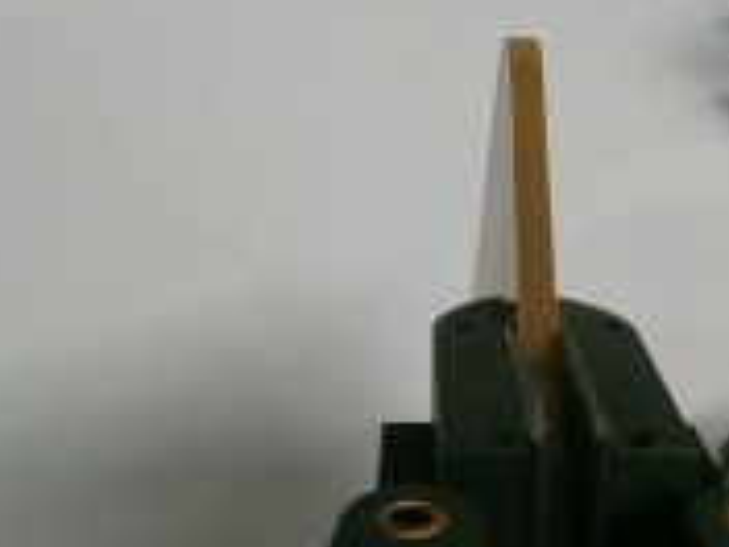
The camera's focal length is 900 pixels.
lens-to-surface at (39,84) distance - 29.0 centimetres
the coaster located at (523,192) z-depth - 11.8 centimetres
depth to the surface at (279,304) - 27.4 centimetres
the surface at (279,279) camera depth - 27.9 centimetres
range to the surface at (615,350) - 9.6 centimetres
